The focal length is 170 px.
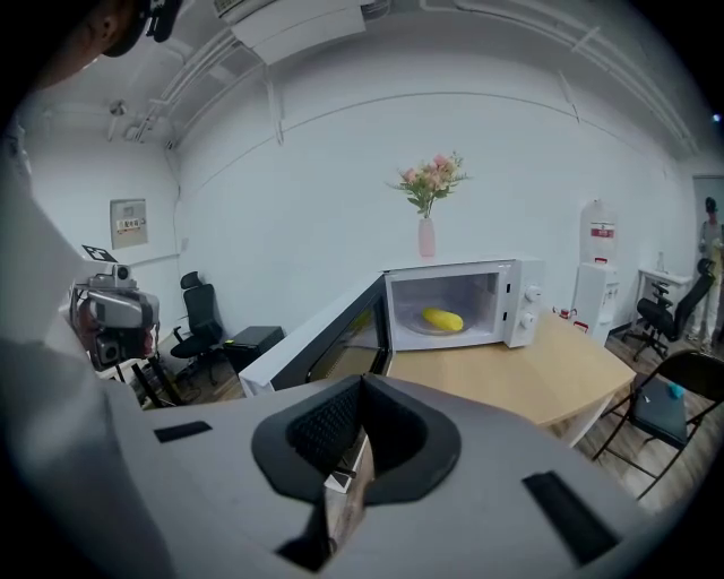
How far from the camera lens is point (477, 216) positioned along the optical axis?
946mm

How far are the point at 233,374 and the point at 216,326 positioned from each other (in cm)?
59.0

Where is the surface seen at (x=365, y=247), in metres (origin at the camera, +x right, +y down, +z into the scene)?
(0.016, -0.286, 1.148)

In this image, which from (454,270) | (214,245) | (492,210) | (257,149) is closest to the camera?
(454,270)

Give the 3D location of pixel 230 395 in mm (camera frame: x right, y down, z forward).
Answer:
(-1242, 993, 1198)

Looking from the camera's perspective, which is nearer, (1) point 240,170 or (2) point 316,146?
(2) point 316,146

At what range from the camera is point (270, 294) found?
141.3cm

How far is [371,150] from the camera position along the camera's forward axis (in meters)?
0.961

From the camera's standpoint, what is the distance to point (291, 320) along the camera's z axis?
1451mm

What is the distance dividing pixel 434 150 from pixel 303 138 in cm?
95.3

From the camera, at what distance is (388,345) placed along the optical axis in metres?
0.426

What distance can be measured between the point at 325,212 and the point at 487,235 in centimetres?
111.9

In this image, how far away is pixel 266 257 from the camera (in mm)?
1318

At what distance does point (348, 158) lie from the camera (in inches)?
39.42

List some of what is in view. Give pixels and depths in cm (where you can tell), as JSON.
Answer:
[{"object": "white microwave", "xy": [516, 297], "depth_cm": 34.7}, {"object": "black office chair", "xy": [198, 312]}, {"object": "microwave door", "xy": [306, 338], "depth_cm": 14.7}]

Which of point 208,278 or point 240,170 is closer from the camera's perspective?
point 240,170

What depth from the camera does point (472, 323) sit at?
47.4 cm

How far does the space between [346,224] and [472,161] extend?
3.138ft
